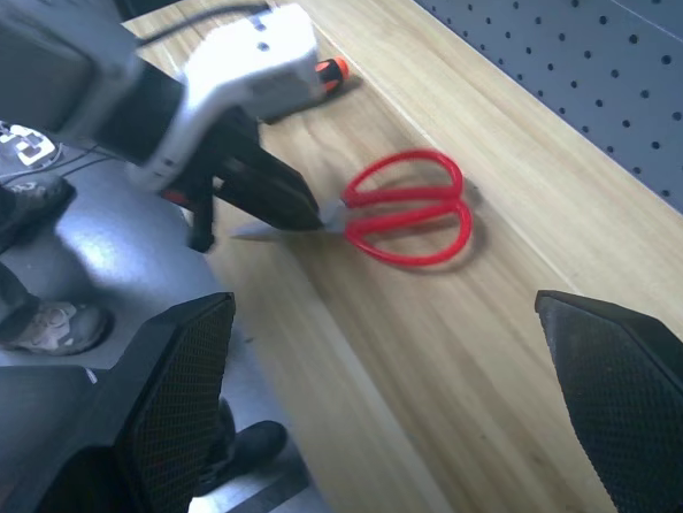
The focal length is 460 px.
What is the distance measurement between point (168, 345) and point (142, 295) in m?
1.08

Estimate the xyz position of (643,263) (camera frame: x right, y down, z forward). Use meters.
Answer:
(0.190, 0.005, 0.285)

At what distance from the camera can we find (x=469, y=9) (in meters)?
0.39

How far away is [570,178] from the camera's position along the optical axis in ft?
1.06

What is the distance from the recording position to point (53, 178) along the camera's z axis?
3.981 feet

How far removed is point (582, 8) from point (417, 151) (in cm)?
13.7

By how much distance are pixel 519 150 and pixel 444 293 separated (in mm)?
137

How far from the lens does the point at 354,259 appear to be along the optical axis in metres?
0.30

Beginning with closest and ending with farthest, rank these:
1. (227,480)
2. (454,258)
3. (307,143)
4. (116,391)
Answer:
(116,391)
(454,258)
(307,143)
(227,480)

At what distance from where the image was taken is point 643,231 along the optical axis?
0.975 ft

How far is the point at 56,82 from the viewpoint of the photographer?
178 mm

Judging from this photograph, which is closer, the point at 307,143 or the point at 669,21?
the point at 669,21

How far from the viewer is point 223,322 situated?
3.81 inches

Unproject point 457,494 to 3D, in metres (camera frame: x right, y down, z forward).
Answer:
(0.058, 0.120, 0.227)

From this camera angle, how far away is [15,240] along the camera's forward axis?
1151 millimetres

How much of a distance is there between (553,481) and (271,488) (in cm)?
73.8

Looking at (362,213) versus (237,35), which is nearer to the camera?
(237,35)

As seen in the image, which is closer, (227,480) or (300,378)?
(300,378)

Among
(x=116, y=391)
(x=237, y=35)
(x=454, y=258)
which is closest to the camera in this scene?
(x=116, y=391)

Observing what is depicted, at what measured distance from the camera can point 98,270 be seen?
43.25 inches

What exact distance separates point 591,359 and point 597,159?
299 mm

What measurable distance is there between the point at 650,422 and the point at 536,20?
347 millimetres

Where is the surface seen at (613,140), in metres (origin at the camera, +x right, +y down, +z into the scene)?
(0.193, -0.082, 0.322)
